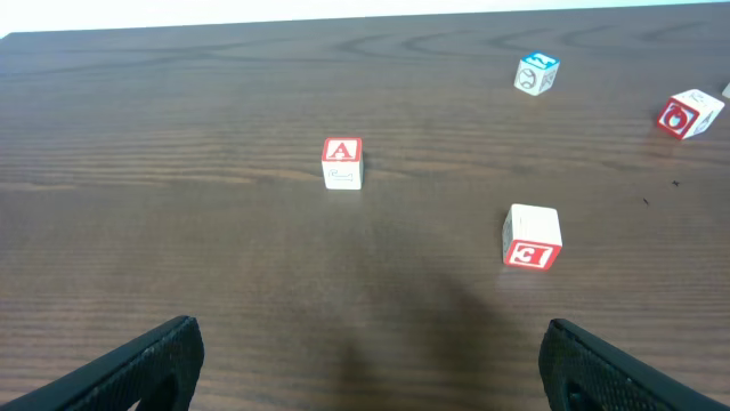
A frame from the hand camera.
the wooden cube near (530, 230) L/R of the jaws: right
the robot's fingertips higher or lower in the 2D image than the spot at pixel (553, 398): higher
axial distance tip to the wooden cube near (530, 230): 0.136 m
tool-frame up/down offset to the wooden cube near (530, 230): 0.046 m down
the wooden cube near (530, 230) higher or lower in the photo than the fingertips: higher
